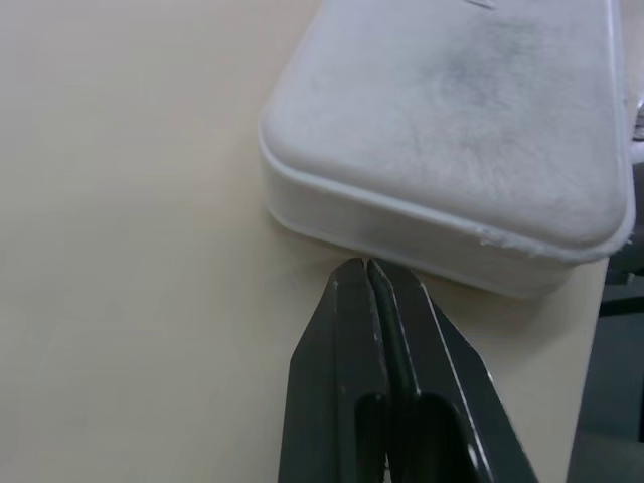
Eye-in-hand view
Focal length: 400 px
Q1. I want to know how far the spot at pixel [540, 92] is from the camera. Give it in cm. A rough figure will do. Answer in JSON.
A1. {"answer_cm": 9}

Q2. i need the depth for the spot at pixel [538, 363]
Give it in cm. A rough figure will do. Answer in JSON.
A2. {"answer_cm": 9}

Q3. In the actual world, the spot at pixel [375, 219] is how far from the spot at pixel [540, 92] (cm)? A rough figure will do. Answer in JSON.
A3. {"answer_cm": 5}

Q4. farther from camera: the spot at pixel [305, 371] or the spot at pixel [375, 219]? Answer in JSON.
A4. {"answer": "spot at pixel [375, 219]"}

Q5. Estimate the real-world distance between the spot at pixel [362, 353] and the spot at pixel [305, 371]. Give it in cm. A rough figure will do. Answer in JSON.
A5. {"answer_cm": 1}

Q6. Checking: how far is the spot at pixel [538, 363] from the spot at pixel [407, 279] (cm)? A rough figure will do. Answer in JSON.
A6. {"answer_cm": 5}

